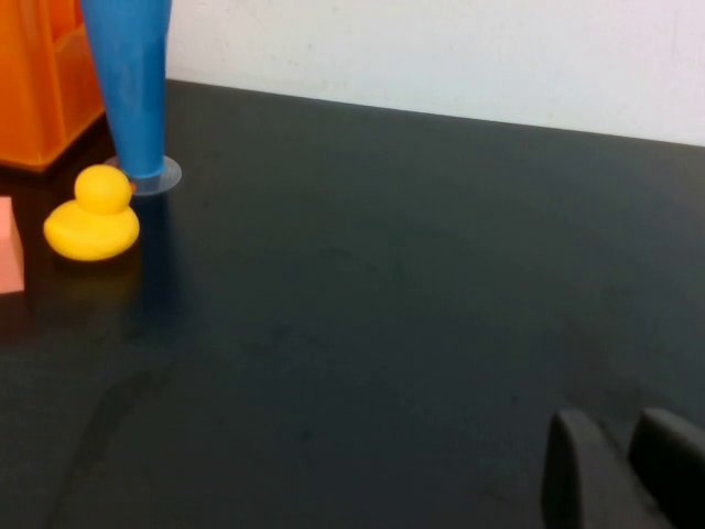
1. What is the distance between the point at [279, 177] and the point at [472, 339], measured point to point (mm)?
approximately 185 mm
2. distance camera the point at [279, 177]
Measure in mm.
approximately 471 mm
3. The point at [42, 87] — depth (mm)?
approximately 402 mm
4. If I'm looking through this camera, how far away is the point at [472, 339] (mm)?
approximately 376 mm
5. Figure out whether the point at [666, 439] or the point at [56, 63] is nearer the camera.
the point at [666, 439]
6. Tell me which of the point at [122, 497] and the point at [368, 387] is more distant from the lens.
the point at [368, 387]
